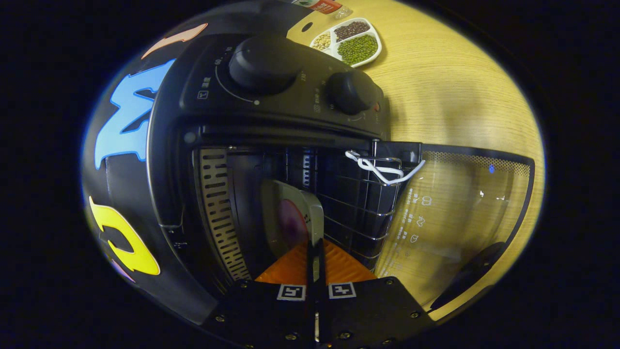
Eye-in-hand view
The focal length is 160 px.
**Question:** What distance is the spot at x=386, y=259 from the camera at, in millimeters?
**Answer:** 164

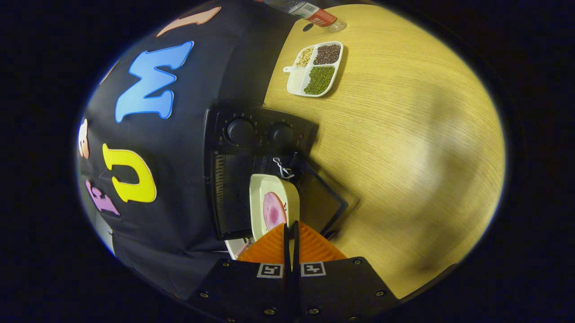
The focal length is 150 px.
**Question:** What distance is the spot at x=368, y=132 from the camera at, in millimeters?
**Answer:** 164

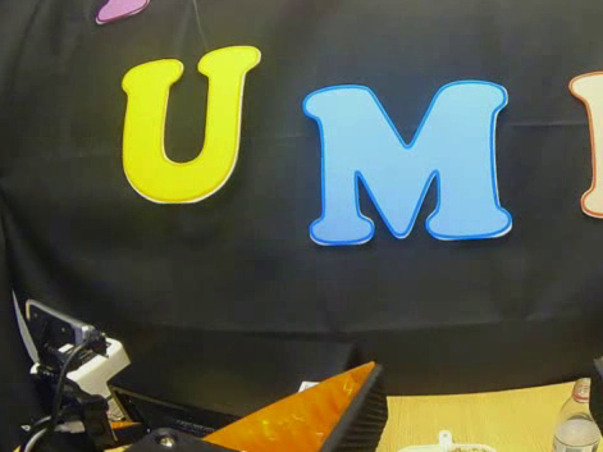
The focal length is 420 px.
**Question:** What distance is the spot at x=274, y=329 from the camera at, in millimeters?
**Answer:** 757

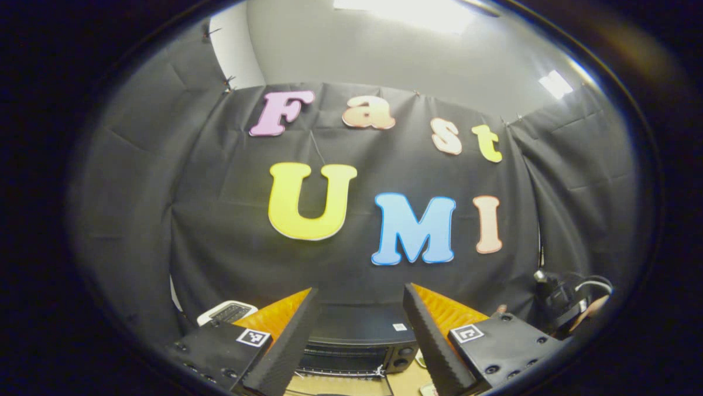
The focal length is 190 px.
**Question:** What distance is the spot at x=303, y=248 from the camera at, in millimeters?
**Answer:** 620

